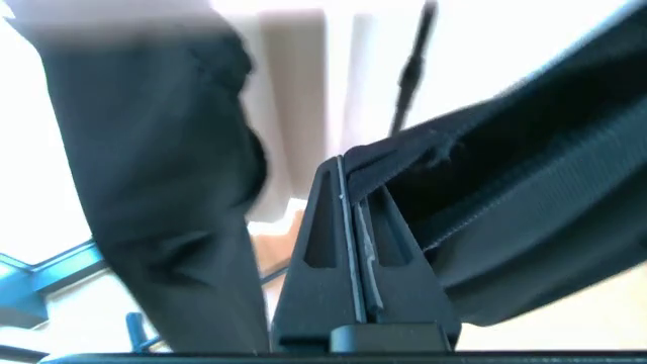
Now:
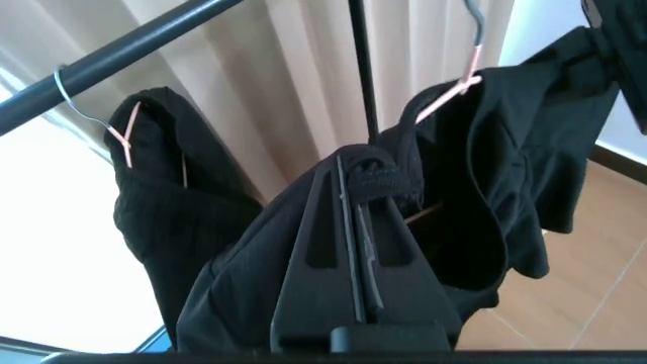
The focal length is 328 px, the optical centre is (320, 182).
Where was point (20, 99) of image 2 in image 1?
out of view
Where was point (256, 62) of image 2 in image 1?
out of view
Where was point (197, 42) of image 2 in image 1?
out of view
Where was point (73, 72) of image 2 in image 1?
out of view
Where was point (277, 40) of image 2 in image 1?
out of view
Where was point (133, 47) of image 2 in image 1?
out of view
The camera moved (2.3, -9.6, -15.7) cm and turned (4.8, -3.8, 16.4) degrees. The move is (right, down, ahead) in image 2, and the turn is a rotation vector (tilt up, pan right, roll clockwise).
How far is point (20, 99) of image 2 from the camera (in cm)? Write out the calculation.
Same point in image 1: out of view, so can't triangulate
Depth by eye ≈ 30.8 cm
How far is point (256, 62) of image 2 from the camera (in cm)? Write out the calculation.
Same point in image 1: out of view, so can't triangulate
Depth by eye ≈ 67.3 cm
